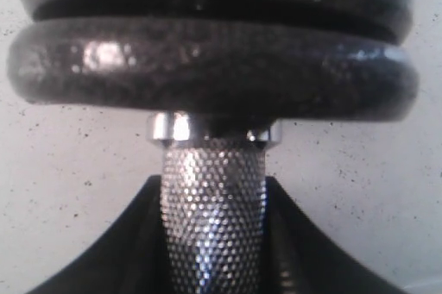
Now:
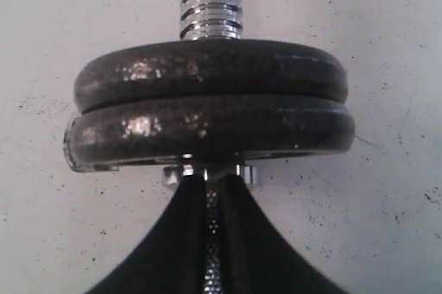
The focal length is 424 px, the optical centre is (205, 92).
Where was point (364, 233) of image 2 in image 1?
[404, 191]
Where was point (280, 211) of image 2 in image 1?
[305, 163]
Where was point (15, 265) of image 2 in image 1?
out of view
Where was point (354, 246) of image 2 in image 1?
[391, 206]
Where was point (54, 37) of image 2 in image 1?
out of view
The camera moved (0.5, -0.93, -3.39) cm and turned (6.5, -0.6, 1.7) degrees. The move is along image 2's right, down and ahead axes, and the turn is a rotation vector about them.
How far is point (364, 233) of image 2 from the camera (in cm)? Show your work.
In image 1: (404, 191)
Lens distortion: small
Corrected for the turn = (404, 191) rotated by (-6.5, 0.6, -1.7) degrees = (420, 238)
Parallax in x = 420 - 364 = 56 px
Pixels from centre = 420 - 205 = 215 px
Depth = (focal length * move right - pixels from centre * move ahead) / parallax = (424 * 0.5 - 215 * (-3.39)) / 56 = (212 - (-728.85)) / 56 = 940.85 / 56 = 16.8 cm
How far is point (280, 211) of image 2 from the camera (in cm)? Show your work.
In image 1: (305, 163)
Lens distortion: small
Corrected for the turn = (305, 163) rotated by (-6.5, 0.6, -1.7) degrees = (315, 211)
Parallax in x = 315 - 280 = 35 px
Pixels from centre = 315 - 205 = 110 px
Depth = (focal length * move right - pixels from centre * move ahead) / parallax = (424 * 0.5 - 110 * (-3.39)) / 35 = (212 - (-372.9)) / 35 = 584.9 / 35 = 16.7 cm
